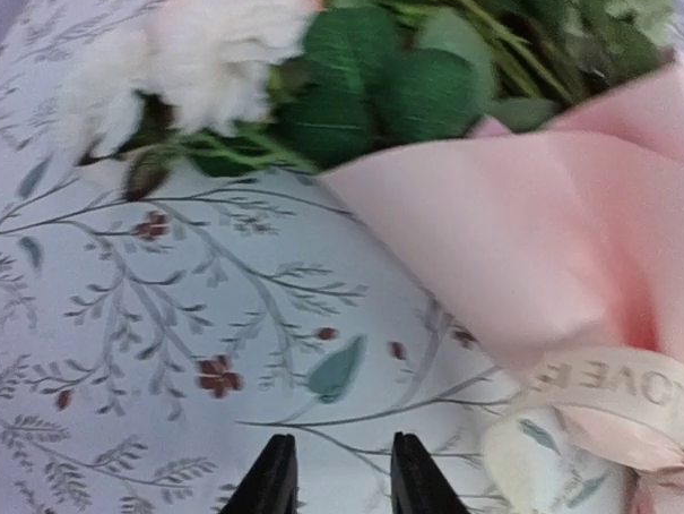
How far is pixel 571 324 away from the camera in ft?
0.370

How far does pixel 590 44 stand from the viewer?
0.123 m

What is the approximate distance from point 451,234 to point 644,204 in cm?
7.1

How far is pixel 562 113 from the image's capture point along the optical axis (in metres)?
0.132

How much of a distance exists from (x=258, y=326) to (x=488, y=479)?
0.125 meters

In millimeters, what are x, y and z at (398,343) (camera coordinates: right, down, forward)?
(24, 37, 162)

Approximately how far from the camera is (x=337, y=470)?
144mm

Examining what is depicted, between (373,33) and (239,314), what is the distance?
12.6 cm

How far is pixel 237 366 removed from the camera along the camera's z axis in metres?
0.153

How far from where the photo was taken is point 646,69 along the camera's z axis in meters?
0.128

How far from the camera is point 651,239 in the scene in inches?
3.97

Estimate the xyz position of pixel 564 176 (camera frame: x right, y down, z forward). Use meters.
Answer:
(0.085, -0.031, 0.128)

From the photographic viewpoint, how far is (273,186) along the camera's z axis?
0.178 meters

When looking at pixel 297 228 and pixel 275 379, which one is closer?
pixel 275 379

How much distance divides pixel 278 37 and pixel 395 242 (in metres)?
0.089

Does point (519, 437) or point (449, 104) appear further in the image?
point (519, 437)

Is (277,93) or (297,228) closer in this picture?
(277,93)

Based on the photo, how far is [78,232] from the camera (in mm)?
162

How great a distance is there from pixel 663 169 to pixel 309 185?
0.487ft

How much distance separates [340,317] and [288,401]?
4.2cm

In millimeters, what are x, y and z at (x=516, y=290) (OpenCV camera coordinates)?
(58, 11, 120)
